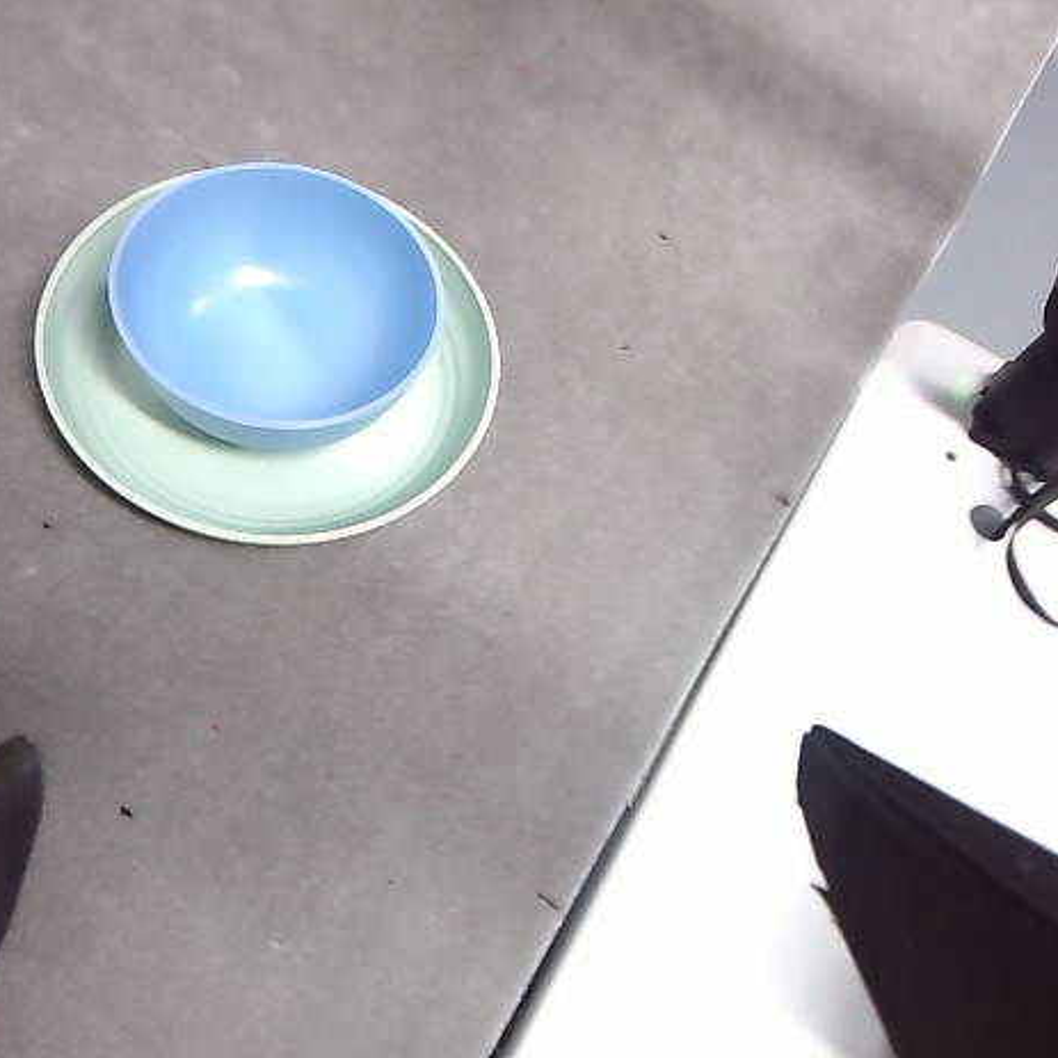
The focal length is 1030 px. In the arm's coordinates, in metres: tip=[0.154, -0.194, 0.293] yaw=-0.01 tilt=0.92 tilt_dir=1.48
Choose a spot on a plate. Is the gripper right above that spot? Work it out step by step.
Plate: at (412, 446)
Spot straight below the gripper: (343, 1028)
Offset right in the picture ≈ 0.022 m
Offset up in the picture ≈ 0.233 m
Picture right, in the arm's axes = (cos(yaw), sin(yaw)) = (cos(-0.01), sin(-0.01)) = (1.000, -0.010)
Picture up, in the arm's axes = (-sin(yaw), cos(yaw)) = (0.010, 1.000)
Move = offset right × picture right + offset up × picture up = 0.022 × (1.000, -0.010) + 0.233 × (0.010, 1.000) = (0.024, 0.233) m
New position = tip + move = (0.154, -0.194) + (0.024, 0.233) = (0.178, 0.039) m
Distance to move = √(0.024² + 0.233²) = 0.234 m
Lined up (within 0.02 m)? 0.234 ≥ 0.02, so no
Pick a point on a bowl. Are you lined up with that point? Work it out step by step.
Bowl: at (275, 302)
Spot straight below the gripper: (343, 1028)
Offset right in the picture ≈ -0.045 m
Offset up in the picture ≈ 0.304 m
Picture right, in the arm's axes = (cos(yaw), sin(yaw)) = (cos(-0.01), sin(-0.01)) = (1.000, -0.010)
Picture up, in the arm's axes = (-sin(yaw), cos(yaw)) = (0.010, 1.000)
Move = offset right × picture right + offset up × picture up = -0.045 × (1.000, -0.010) + 0.304 × (0.010, 1.000) = (-0.042, 0.304) m
New position = tip + move = (0.154, -0.194) + (-0.042, 0.304) = (0.112, 0.110) m
Distance to move = √((-0.042)² + 0.304²) = 0.307 m
Lined up (within 0.02 m)? 0.307 ≥ 0.02, so no
